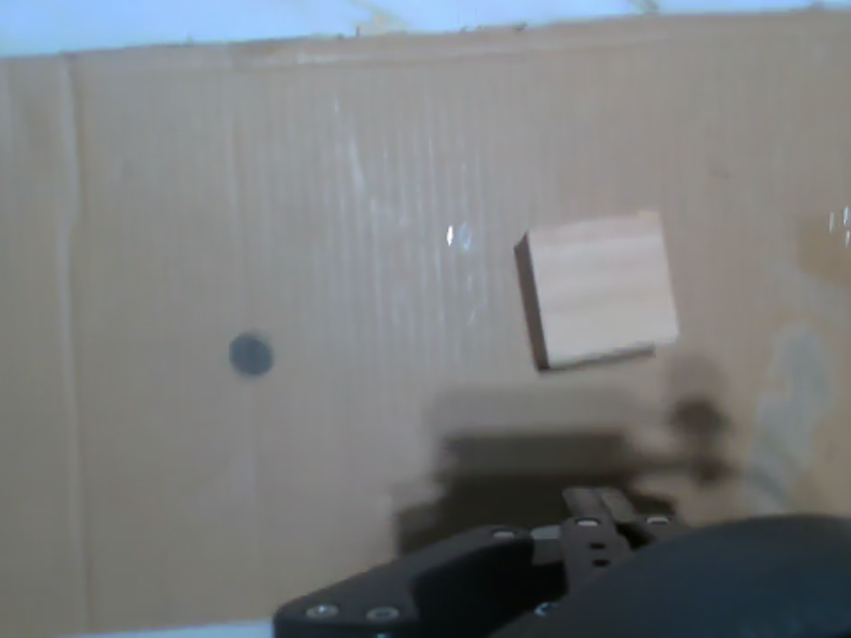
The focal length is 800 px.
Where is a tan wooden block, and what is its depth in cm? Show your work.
Location: (596, 277)
Endpoints: (586, 222), (609, 357)
Size in the image = sqrt((609 - 586)^2 + (357 - 222)^2) = 137 px
Physical size: about 6.1 cm
Distance from the camera = focal length * physical size / size in the image = 800 * 6.1 / 137 = 35.6 cm
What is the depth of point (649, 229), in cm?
35.8
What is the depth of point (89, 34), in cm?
40.7
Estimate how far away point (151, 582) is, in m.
0.408
